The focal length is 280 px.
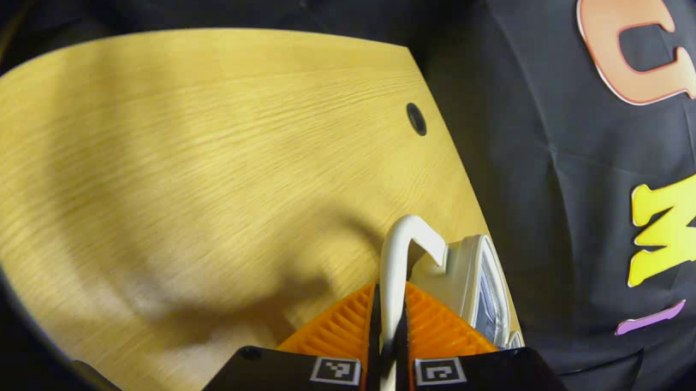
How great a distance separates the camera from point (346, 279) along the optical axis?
0.183 m

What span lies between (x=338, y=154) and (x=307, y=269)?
10.2cm

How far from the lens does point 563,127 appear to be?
1.061ft

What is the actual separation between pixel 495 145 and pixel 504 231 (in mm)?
213

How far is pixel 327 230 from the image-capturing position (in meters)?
0.184

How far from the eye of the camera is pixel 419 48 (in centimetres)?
38.0

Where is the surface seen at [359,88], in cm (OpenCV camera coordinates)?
(0.8, -12.2, 25.5)

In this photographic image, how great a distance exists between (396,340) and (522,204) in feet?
1.512

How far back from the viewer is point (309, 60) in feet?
0.670

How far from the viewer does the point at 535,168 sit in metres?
0.387

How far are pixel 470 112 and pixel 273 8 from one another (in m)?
0.415

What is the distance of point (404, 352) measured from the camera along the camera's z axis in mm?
83

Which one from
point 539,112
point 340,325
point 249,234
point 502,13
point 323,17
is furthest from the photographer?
point 323,17

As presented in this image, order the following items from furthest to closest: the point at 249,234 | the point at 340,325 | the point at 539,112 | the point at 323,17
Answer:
the point at 323,17, the point at 539,112, the point at 249,234, the point at 340,325

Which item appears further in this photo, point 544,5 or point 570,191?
point 570,191

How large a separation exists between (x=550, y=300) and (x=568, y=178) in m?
0.414

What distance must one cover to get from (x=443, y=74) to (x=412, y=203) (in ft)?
0.896

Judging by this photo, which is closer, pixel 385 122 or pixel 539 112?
pixel 385 122

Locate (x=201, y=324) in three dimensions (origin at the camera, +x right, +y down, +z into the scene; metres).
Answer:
(-0.073, 0.071, 0.103)

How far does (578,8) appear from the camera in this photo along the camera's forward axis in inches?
7.79

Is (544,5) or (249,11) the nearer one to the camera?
(544,5)

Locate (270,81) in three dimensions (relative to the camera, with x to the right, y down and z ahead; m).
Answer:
(-0.057, -0.087, 0.168)

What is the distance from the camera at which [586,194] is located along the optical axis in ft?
1.158
